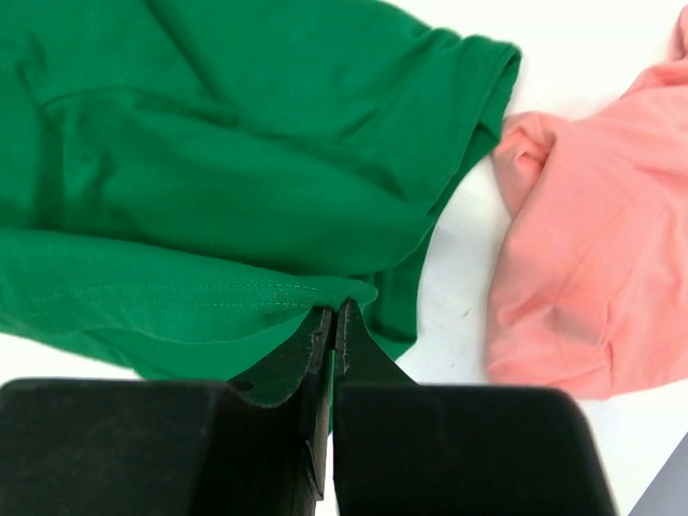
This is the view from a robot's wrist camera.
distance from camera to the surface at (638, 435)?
It's about 328 mm away.
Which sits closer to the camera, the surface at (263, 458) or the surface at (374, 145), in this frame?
Should be the surface at (263, 458).
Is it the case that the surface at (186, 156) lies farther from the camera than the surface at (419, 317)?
no
